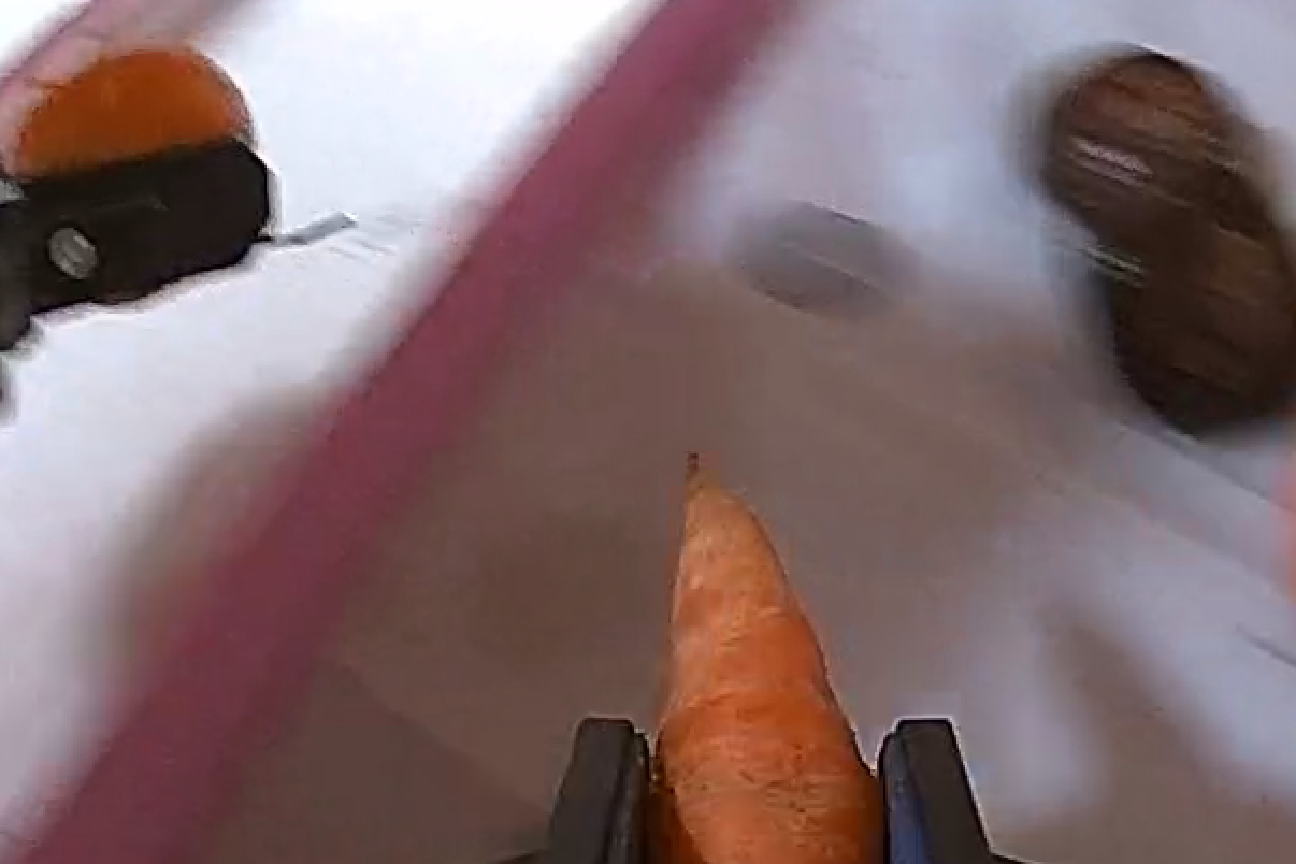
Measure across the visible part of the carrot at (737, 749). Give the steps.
Actual span ≈ 1.8 cm
Edges: (658, 739), (865, 766)
Apparent span = √((865 - 658)² + (766 - 739)²) = 209 px
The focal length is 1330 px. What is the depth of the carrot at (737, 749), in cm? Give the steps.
Depth = focal length · actual span / apparent span = 1330 · 1.8 / 209 = 11.5 cm
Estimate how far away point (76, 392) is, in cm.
25.6
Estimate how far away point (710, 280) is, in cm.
24.7
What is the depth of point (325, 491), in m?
0.20
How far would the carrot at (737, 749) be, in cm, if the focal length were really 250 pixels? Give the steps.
Depth = focal length · actual span / apparent span = 250 · 1.8 / 209 = 2.2 cm
